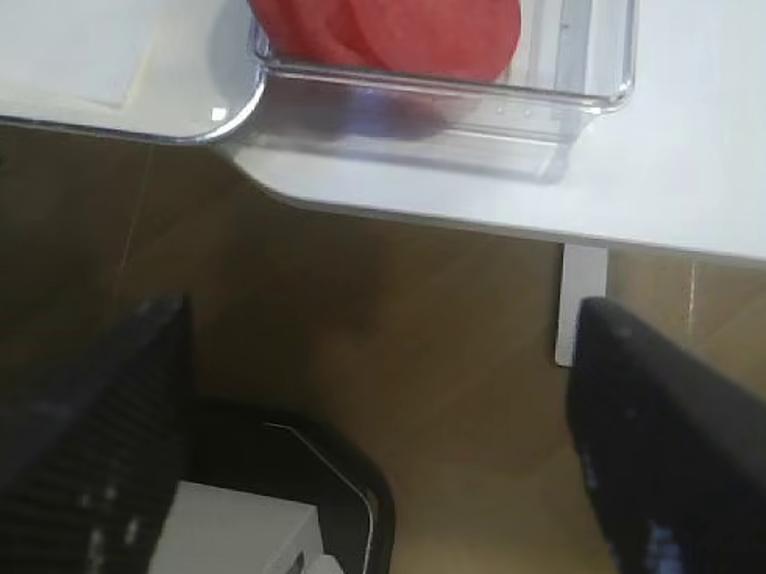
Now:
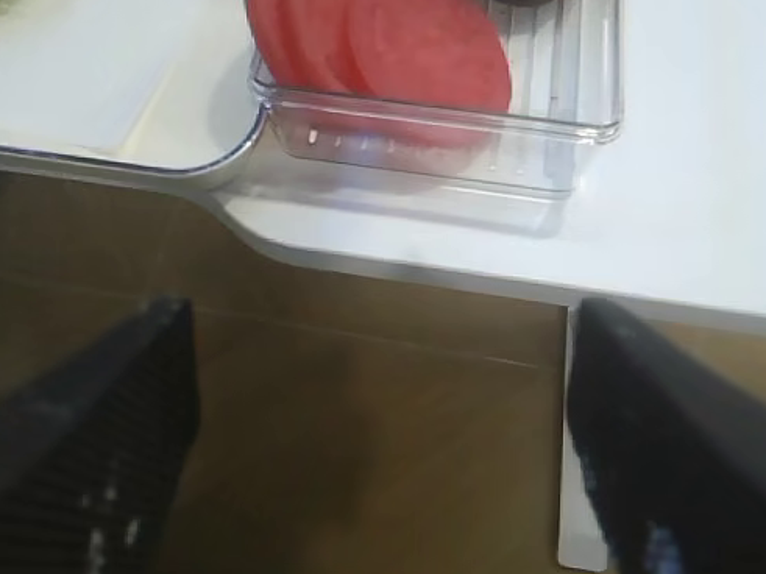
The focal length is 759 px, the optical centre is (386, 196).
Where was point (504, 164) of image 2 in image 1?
[512, 107]
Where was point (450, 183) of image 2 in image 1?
[456, 127]
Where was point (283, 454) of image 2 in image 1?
[303, 279]
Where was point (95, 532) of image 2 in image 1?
on the gripper
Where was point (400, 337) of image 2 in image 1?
hidden
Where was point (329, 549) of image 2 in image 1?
[350, 359]
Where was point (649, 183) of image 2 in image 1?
[657, 121]
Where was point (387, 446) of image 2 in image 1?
[400, 270]
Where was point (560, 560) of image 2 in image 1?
[557, 360]
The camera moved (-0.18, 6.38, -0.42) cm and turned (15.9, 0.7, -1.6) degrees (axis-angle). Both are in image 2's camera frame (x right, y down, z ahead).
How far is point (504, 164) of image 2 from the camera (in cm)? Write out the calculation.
Same point in image 1: (512, 107)
Lens distortion: small
With the camera's turn undone = (512, 107) rotated by (-15.9, -0.7, 1.6) degrees = (503, 323)
Parallax in y = 323 − 164 = 159 px
Pixels from centre = 323 − 196 = 127 px
Depth = (focal length × move down − pixels from centre × move ahead) / parallax = (759 × 6.38 − 127 × (-0.42)) / 159 = (4842.42 − (-53.34)) / 159 = 4895.76 / 159 = 30.8 cm
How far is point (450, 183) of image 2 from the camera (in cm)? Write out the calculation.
Same point in image 1: (456, 127)
Lens distortion: small
With the camera's turn undone = (456, 127) rotated by (-15.9, -0.7, 1.6) degrees = (446, 341)
Parallax in y = 341 − 183 = 158 px
Pixels from centre = 341 − 196 = 145 px
Depth = (focal length × move down − pixels from centre × move ahead) / parallax = (759 × 6.38 − 145 × (-0.42)) / 158 = (4842.42 − (-60.9)) / 158 = 4903.32 / 158 = 31.0 cm
